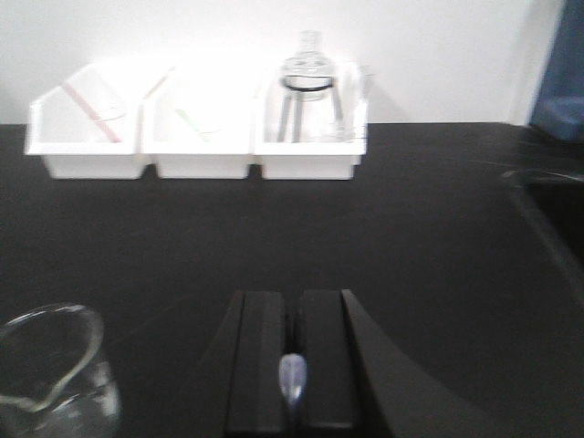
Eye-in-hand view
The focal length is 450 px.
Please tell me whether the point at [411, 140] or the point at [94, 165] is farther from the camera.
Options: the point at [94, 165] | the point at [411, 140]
the point at [411, 140]
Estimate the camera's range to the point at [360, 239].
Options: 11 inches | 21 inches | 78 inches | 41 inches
21 inches
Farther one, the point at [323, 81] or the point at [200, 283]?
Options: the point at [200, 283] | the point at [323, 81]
the point at [323, 81]
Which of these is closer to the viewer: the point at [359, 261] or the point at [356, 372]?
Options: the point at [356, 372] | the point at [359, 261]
the point at [356, 372]
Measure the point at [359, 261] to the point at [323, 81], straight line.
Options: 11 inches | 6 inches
11 inches
